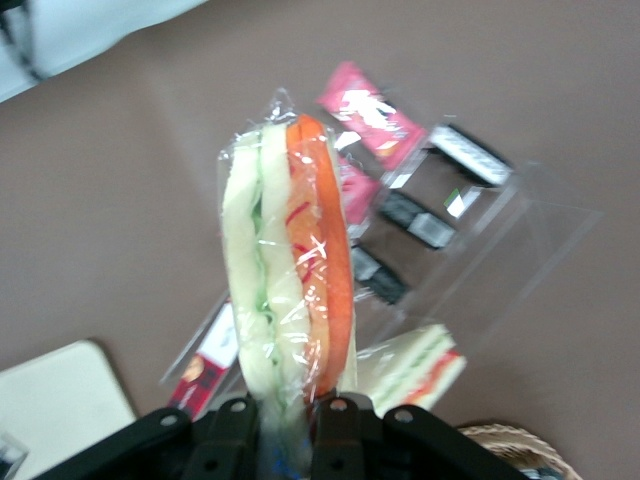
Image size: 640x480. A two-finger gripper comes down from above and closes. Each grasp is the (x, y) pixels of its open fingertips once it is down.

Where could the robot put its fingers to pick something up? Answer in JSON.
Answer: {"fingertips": [[397, 239], [427, 194]]}

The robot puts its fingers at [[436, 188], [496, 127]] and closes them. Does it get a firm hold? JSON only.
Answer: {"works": true}

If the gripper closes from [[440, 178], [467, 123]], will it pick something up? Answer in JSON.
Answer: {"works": true}

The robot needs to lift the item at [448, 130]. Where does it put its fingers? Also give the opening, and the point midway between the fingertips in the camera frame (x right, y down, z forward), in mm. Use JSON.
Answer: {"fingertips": [[446, 179], [480, 134]], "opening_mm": 53, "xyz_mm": [135, -81, 374]}

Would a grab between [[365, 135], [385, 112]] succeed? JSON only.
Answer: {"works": false, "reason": "too_narrow"}

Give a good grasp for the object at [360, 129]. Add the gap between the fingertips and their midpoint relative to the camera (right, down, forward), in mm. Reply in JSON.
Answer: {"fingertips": [[350, 143], [391, 96]], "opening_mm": 71, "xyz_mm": [55, -142, 455]}

